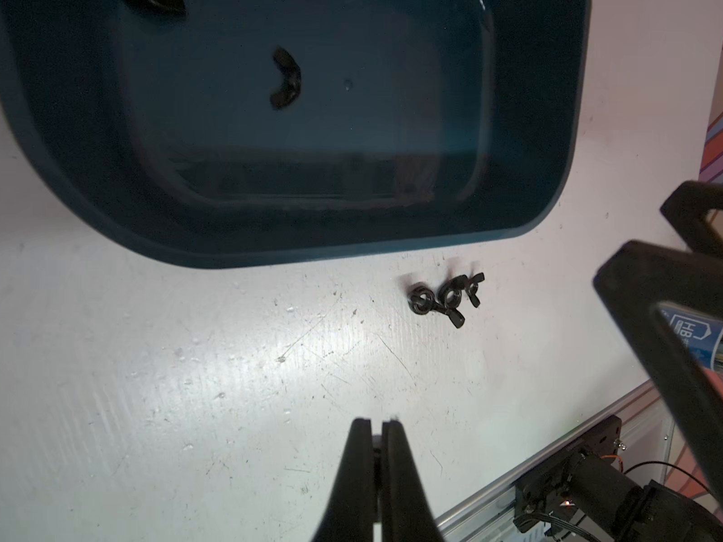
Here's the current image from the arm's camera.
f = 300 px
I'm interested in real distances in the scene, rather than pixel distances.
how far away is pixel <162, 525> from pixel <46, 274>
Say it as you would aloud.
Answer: fifteen centimetres
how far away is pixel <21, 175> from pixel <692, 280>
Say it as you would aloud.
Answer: twenty-four centimetres
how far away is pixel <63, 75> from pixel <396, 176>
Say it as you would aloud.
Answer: sixteen centimetres
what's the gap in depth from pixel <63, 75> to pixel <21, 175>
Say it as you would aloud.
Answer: three centimetres
